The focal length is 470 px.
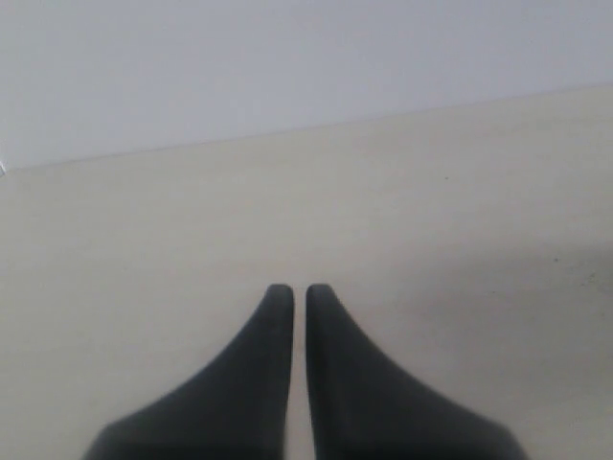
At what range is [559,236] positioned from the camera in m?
0.404

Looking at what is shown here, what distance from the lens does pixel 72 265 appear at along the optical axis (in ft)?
1.545

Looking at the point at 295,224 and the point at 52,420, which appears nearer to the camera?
the point at 52,420

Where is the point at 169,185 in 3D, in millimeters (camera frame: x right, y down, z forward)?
(-169, -29, 587)

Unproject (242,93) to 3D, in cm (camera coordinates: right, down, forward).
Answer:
(-8.2, -15.4, 62.9)

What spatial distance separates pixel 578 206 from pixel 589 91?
289 mm

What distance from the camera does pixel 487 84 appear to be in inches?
25.19

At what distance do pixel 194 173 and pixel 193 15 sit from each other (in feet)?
0.620

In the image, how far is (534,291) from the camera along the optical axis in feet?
1.170

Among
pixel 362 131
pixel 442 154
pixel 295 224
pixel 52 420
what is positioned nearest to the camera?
pixel 52 420

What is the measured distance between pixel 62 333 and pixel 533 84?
0.630m

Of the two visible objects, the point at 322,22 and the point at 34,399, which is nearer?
the point at 34,399

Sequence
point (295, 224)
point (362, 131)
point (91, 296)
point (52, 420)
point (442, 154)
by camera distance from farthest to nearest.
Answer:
point (362, 131) → point (442, 154) → point (295, 224) → point (91, 296) → point (52, 420)

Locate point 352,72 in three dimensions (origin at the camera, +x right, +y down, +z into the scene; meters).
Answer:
(0.063, -0.179, 0.619)

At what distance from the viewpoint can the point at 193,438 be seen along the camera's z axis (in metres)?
0.053

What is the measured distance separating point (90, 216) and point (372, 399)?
21.68 inches

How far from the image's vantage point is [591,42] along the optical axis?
2.006 feet

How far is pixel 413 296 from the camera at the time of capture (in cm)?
37.0

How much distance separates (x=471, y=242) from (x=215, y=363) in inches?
14.68

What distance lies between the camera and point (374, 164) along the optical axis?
0.557 metres

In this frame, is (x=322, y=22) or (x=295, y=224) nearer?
(x=295, y=224)

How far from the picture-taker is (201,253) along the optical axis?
0.458 m

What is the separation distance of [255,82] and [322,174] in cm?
16.5
